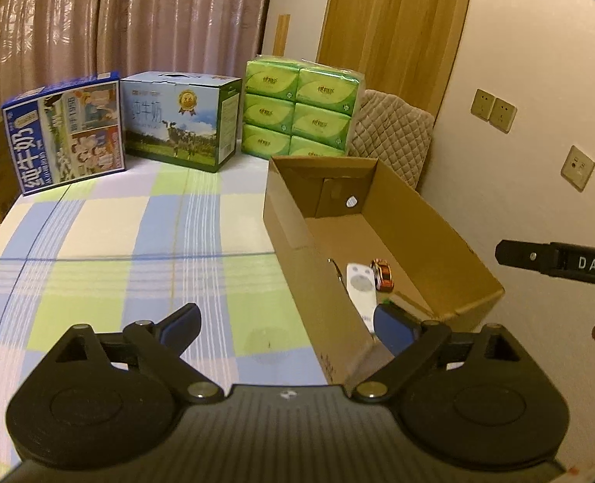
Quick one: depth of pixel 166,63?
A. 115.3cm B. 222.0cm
A. 115.3cm

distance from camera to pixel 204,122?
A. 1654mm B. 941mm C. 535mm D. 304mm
C. 535mm

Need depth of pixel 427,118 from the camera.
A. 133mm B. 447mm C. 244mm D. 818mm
D. 818mm

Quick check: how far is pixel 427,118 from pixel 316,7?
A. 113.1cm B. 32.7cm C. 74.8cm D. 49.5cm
D. 49.5cm

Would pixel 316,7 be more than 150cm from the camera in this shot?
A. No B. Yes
A. No

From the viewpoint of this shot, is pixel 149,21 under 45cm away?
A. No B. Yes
A. No

